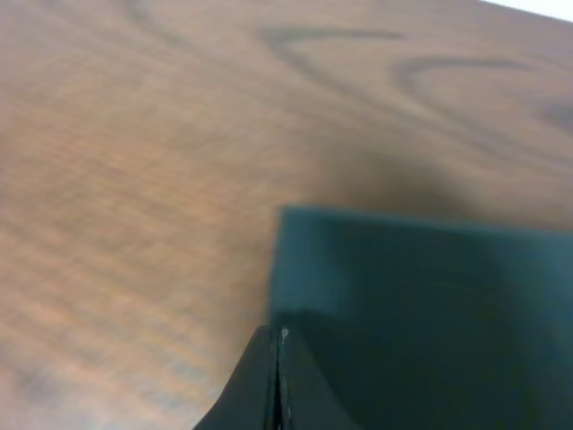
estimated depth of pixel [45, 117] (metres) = 0.229
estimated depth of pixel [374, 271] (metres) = 0.197
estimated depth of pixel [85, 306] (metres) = 0.183
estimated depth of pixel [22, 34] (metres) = 0.259
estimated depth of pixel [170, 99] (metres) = 0.243
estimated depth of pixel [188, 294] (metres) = 0.191
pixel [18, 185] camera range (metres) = 0.208
